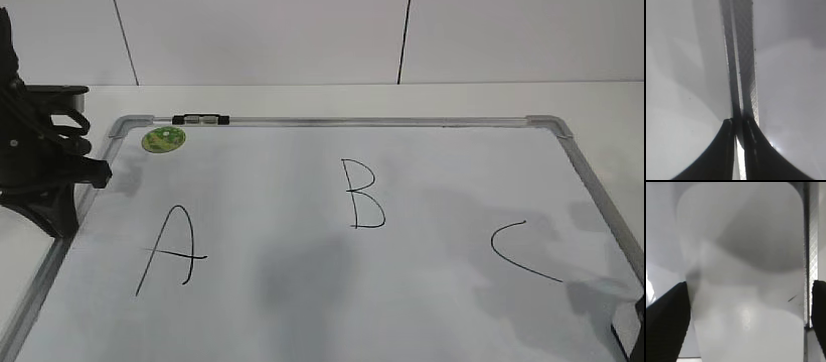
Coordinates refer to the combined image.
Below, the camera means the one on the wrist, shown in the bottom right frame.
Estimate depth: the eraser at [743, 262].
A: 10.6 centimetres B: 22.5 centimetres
A
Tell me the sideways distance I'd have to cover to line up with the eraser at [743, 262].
left by 0.3 centimetres
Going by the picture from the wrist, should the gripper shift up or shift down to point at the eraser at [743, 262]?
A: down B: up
B
